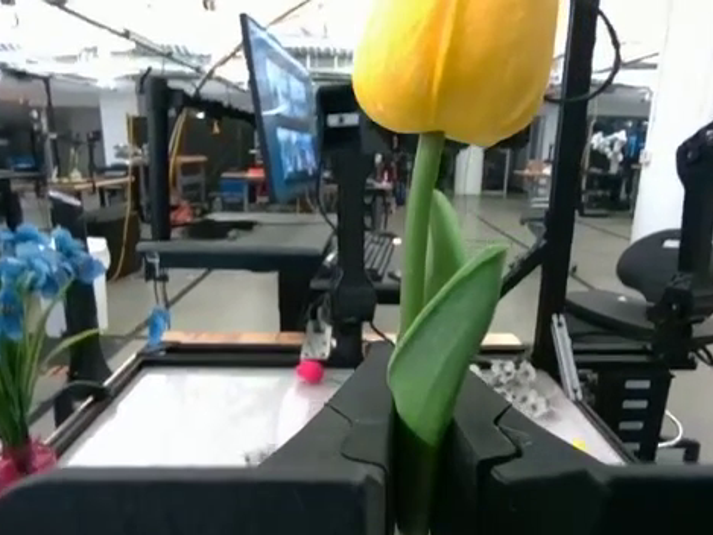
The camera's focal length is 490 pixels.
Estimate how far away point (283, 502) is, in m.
0.04
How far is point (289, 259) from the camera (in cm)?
120.6
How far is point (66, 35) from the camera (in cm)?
480.9
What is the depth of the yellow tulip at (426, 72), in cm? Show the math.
True size ≈ 3.4 cm
Edge pixels: (353, 72), (549, 72)
Size in pixels = 549 - 353 = 196 px
Depth = focal length * true size / size in pixels = 490 * 3.4 / 196 = 8.5 cm
